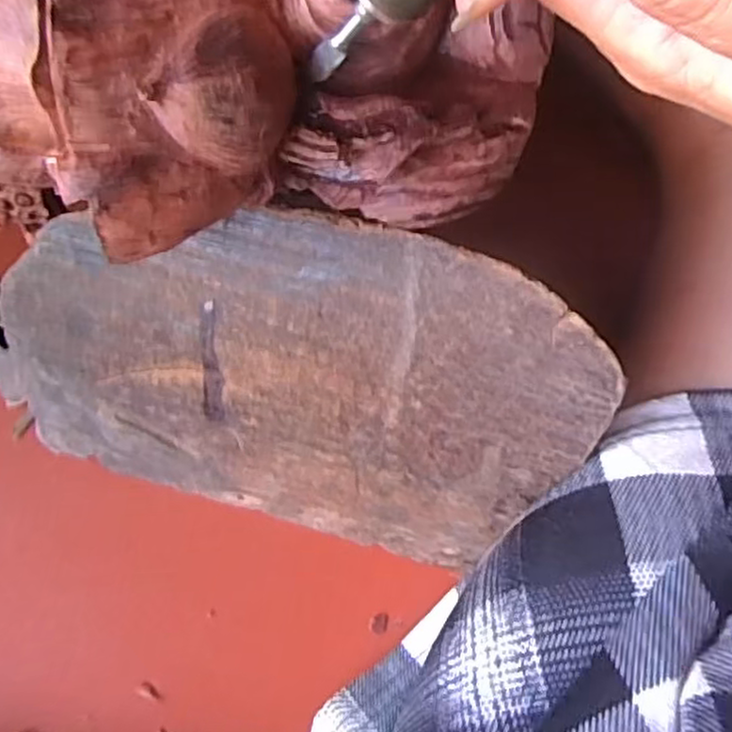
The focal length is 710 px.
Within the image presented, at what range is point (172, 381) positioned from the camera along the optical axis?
0.786 ft

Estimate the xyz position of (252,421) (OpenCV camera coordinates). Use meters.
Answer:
(-0.039, 0.019, 0.244)

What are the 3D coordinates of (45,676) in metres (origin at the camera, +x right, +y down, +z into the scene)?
(-0.125, 0.122, 0.281)

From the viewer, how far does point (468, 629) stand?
20.8 centimetres

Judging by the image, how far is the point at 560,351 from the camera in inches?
8.01

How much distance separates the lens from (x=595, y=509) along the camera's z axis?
209 mm

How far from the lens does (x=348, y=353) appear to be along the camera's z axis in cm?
21.7

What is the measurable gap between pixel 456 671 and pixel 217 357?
118 millimetres

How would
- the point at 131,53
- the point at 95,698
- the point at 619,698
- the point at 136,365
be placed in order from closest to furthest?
the point at 131,53
the point at 619,698
the point at 136,365
the point at 95,698

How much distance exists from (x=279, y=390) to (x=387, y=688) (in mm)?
126

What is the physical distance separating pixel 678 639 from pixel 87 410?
0.206 metres

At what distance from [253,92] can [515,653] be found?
154 millimetres

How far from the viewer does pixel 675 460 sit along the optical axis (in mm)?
215

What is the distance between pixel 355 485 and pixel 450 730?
89 millimetres

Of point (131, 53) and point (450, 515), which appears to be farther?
point (450, 515)

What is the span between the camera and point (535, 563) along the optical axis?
20.8 cm

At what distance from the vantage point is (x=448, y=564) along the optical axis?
285 millimetres

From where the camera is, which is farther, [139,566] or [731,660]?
[139,566]

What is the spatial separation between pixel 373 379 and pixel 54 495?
0.542 ft

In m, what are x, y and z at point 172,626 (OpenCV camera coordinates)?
(-0.078, 0.105, 0.290)

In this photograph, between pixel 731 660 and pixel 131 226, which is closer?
pixel 131 226

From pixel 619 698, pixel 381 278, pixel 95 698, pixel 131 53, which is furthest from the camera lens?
pixel 95 698

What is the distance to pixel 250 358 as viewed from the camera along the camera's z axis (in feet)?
0.743
